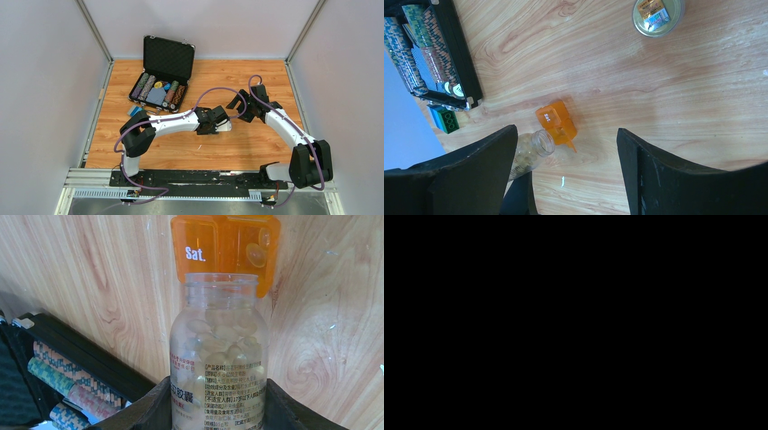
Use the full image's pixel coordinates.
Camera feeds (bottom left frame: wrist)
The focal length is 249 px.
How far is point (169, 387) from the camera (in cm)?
12.3
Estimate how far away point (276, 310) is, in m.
0.165
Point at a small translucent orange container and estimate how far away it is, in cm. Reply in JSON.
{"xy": [227, 247], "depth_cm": 13.0}
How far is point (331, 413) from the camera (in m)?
0.200
